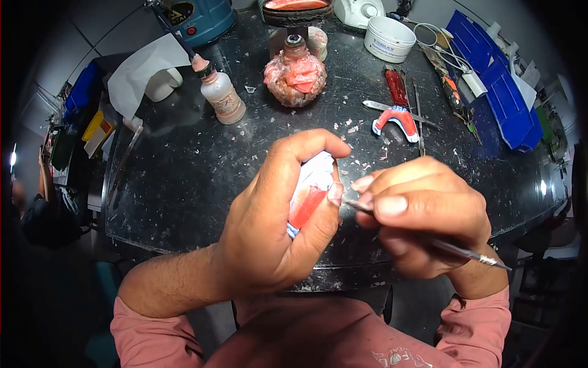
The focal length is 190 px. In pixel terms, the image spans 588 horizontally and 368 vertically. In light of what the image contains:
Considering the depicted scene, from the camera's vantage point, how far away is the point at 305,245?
108mm

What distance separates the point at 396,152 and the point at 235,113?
22.9 centimetres

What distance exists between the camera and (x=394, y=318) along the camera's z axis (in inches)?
33.78

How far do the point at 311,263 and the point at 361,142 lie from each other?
182 mm

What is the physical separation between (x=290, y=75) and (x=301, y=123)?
7.5 centimetres

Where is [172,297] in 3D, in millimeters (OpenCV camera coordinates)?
(-134, 118, 140)

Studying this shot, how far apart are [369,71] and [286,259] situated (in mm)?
313

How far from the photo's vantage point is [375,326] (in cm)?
21.9

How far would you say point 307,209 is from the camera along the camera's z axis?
0.351 ft

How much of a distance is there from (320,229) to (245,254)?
0.05 metres

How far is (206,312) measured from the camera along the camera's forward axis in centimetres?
83.5

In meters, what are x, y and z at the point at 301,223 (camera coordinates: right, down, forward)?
(0.001, 0.021, 0.110)

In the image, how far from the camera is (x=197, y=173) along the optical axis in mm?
235

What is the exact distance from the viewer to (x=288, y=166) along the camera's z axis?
0.10 m

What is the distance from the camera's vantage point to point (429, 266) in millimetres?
86

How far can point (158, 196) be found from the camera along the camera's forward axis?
22.9 cm

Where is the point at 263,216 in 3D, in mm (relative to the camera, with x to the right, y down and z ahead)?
(-18, 15, 96)

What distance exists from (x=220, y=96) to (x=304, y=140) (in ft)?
0.51
